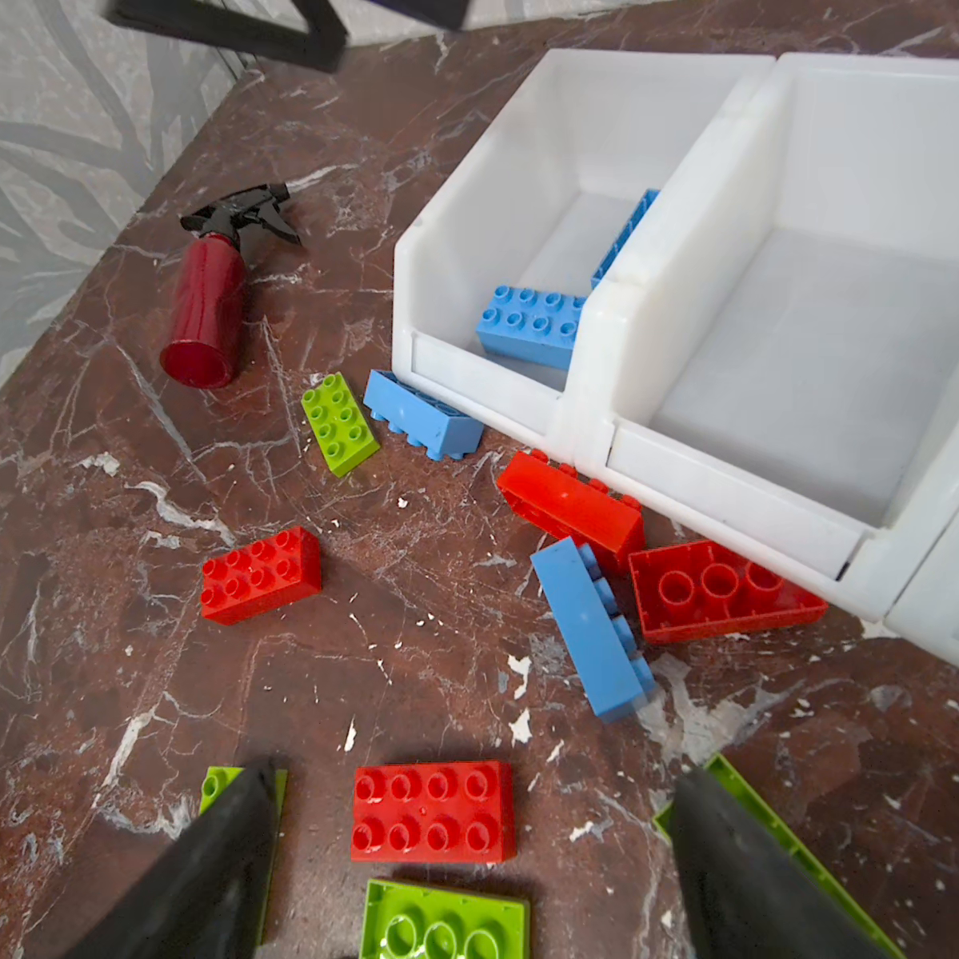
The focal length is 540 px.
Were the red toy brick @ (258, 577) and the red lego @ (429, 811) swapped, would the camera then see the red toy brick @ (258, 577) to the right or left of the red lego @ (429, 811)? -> right
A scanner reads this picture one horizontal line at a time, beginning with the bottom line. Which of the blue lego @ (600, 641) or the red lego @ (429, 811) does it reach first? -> the red lego
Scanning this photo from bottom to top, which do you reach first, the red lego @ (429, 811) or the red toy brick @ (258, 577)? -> the red lego
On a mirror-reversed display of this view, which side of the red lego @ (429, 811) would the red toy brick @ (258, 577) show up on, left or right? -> right
